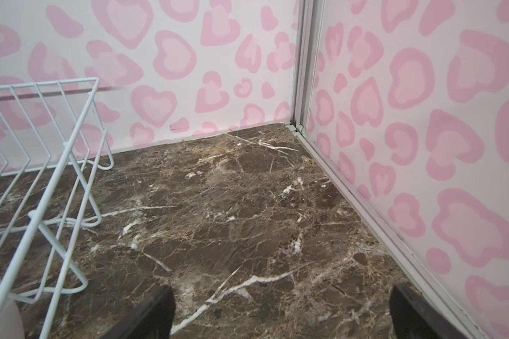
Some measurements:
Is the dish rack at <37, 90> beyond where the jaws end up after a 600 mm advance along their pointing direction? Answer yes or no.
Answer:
No.
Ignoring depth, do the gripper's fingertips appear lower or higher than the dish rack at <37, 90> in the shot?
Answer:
Lower.
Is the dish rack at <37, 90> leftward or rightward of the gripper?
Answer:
Left.
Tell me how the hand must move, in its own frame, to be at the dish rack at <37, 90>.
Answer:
Left: 356 mm / up: 42 mm / forward: 270 mm.
